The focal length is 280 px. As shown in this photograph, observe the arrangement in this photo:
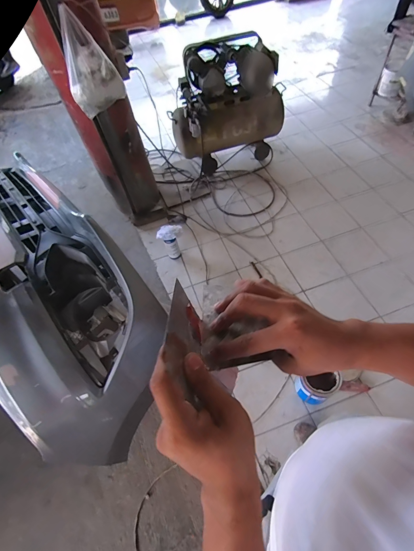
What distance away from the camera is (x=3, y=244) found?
837 mm

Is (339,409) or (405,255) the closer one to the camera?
(339,409)

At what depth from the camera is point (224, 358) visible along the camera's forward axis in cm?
27.2

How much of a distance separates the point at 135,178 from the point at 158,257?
23.83 inches

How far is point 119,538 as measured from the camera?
45.92 inches

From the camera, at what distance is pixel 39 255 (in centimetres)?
83.9

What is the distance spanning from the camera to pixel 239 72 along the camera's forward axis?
7.527 ft

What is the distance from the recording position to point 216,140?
2.43 metres

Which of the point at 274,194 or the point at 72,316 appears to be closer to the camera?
the point at 72,316

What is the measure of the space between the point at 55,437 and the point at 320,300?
150.1 centimetres

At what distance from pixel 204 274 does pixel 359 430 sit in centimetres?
160.0

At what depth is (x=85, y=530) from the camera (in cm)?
120.5

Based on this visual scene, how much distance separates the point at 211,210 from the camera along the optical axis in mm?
2332

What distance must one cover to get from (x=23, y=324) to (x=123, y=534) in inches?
43.77

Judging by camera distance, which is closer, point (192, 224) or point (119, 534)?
point (119, 534)

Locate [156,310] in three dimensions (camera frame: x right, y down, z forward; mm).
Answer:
(-147, 106, 835)

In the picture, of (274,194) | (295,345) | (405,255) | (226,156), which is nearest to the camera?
(295,345)

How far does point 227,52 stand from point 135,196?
4.052 feet

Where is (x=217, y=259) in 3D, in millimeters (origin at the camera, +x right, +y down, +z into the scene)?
(79, -112, 1976)

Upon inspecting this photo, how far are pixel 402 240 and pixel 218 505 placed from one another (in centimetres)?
222.4

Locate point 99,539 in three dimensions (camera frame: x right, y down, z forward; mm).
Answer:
(-481, 1182, 1204)

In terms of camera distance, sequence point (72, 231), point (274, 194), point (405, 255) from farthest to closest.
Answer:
point (274, 194)
point (405, 255)
point (72, 231)

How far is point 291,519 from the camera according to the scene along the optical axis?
0.31 meters
